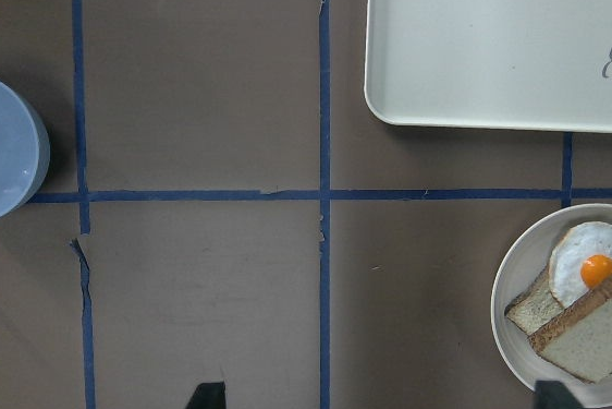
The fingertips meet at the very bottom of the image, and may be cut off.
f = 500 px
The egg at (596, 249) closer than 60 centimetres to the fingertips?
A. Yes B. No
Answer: A. Yes
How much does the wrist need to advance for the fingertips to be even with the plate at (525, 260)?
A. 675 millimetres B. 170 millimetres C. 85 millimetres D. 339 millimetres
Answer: D. 339 millimetres
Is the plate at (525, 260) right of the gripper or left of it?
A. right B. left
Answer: A. right
